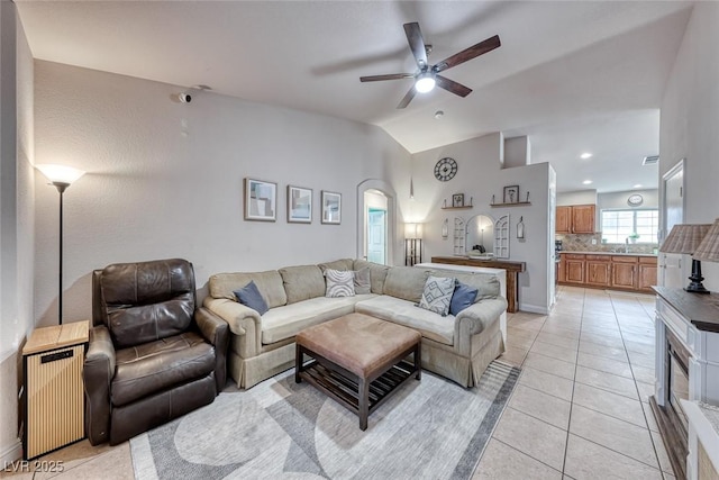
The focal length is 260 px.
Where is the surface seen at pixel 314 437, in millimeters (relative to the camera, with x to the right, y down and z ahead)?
(-306, 1329, 1767)

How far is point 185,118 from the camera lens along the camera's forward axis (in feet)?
9.26

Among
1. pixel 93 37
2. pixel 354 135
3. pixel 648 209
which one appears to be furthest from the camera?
pixel 648 209

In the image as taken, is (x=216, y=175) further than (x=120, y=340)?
Yes

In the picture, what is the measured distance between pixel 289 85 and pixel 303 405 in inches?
128

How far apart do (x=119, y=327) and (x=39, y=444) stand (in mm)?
738

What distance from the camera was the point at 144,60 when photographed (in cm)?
227

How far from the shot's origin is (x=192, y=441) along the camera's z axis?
5.69 feet

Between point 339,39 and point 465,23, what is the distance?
1106 millimetres

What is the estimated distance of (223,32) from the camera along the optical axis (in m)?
2.09

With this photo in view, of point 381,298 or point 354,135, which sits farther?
point 354,135

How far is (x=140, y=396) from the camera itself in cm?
175

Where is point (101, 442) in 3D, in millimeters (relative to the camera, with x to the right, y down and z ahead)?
(-1648, 1293, 1680)

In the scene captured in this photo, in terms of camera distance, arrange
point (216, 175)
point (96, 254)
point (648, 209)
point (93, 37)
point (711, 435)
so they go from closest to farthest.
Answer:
point (711, 435), point (93, 37), point (96, 254), point (216, 175), point (648, 209)

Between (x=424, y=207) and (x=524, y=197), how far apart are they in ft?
6.25

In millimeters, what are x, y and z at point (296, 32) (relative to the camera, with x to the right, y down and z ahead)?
(-528, -1730, 2188)

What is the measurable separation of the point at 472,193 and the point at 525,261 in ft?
5.00

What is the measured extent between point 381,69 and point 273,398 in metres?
3.38

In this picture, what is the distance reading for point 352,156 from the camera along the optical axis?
4.49 meters

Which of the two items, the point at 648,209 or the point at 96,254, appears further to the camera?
the point at 648,209

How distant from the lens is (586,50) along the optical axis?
106 inches

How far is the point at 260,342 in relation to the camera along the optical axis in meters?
2.38

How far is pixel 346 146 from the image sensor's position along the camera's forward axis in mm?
4395
